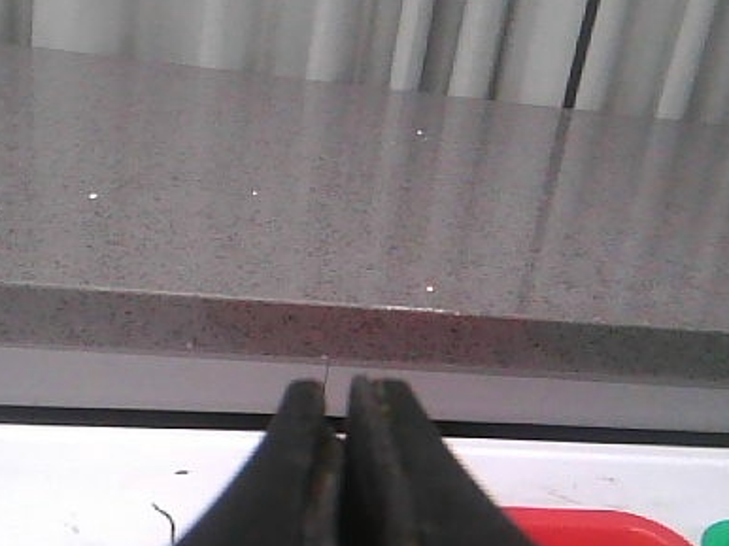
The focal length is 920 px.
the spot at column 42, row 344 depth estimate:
22.0 inches.
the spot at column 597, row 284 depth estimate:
26.4 inches.
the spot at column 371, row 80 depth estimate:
47.9 inches.
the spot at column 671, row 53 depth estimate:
49.5 inches.
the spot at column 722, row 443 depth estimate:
26.6 inches.
